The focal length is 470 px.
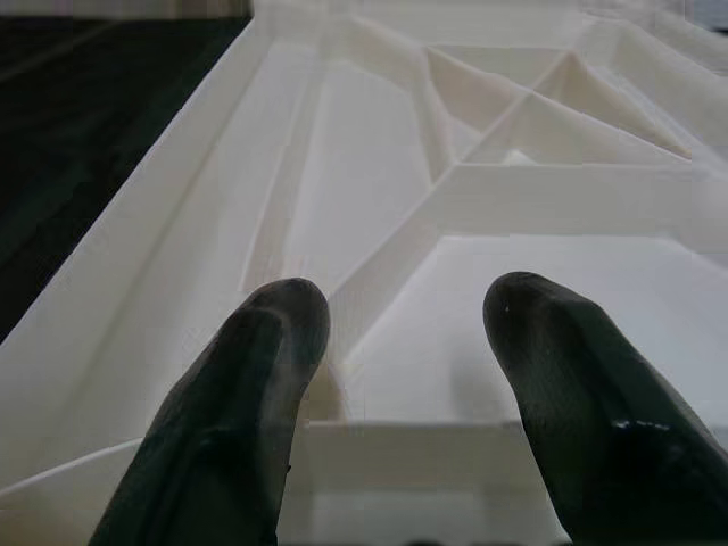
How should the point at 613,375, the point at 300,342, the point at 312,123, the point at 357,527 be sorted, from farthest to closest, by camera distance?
the point at 312,123, the point at 357,527, the point at 300,342, the point at 613,375

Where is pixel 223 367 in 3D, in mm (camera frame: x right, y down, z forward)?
(-20, 14, 65)

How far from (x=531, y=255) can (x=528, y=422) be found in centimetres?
11.0

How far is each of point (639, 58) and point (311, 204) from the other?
0.285 m

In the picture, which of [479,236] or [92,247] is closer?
[92,247]

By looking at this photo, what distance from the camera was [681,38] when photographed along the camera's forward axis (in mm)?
343

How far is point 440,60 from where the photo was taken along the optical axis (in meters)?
0.281

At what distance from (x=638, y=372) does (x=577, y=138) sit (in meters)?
0.187

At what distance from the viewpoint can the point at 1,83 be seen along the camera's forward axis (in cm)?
31.0

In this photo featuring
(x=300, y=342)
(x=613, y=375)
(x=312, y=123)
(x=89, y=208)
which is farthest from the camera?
(x=312, y=123)

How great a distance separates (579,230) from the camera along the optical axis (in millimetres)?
192

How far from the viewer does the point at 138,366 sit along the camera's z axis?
0.435 ft

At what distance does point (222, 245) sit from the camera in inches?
6.89

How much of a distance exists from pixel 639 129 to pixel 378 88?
15.5cm

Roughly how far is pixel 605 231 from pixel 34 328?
20.2 cm

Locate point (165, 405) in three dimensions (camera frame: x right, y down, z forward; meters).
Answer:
(-0.028, 0.019, 0.065)

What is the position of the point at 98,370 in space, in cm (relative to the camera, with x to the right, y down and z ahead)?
(-7.6, 2.8, 12.9)

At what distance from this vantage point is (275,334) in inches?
2.87

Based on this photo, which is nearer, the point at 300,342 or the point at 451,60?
the point at 300,342

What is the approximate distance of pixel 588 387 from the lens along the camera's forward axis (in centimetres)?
6.4

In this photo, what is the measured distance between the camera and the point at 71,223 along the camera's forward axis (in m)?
0.179

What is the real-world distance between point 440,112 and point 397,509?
7.46 inches

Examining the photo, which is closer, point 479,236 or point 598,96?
point 479,236
